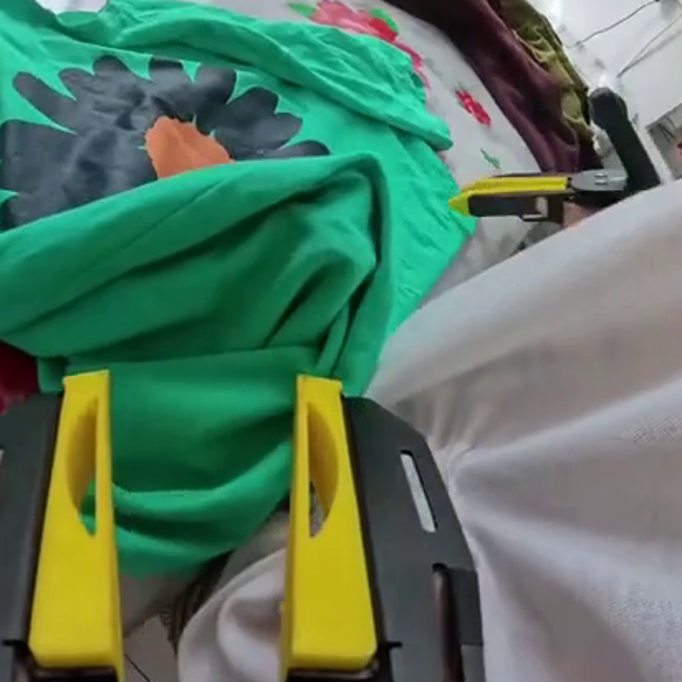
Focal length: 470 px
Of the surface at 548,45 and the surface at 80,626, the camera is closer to the surface at 80,626.
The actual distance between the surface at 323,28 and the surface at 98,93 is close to 12.8in.
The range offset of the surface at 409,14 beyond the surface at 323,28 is 11.5in.
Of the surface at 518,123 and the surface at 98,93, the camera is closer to the surface at 98,93.
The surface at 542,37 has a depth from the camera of 36.7in.
